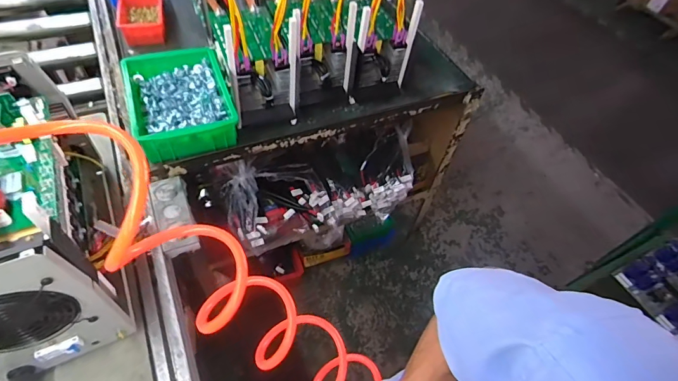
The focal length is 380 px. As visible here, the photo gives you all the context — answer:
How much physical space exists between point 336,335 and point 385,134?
0.796 meters

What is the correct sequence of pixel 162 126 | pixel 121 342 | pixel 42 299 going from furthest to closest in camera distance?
pixel 162 126, pixel 121 342, pixel 42 299

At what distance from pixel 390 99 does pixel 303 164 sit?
0.951ft

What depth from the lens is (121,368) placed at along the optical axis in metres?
0.503

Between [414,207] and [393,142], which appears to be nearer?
[393,142]

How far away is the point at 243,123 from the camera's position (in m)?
0.762

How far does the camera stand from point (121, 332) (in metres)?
0.504

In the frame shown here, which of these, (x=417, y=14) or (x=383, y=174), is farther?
(x=383, y=174)

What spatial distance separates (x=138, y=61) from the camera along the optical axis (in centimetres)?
77.4

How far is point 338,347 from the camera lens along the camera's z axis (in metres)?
0.398

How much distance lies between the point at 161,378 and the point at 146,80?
579 mm

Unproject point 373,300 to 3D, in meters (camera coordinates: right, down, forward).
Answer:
(0.126, 0.403, 1.388)

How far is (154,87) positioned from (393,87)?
0.513 metres

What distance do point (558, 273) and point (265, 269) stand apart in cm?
122.8

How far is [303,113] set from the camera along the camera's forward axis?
81.9cm

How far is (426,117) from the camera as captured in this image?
1.106 m

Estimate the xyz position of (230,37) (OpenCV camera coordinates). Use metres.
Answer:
(-0.178, -0.251, 0.619)

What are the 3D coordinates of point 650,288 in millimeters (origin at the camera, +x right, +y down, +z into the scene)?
(883, 279, 1074)

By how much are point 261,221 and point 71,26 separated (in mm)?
763

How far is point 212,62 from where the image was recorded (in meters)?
0.792

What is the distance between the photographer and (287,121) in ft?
2.621

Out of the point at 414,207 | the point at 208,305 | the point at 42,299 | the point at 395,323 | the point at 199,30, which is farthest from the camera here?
the point at 414,207

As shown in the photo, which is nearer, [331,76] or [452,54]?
[331,76]
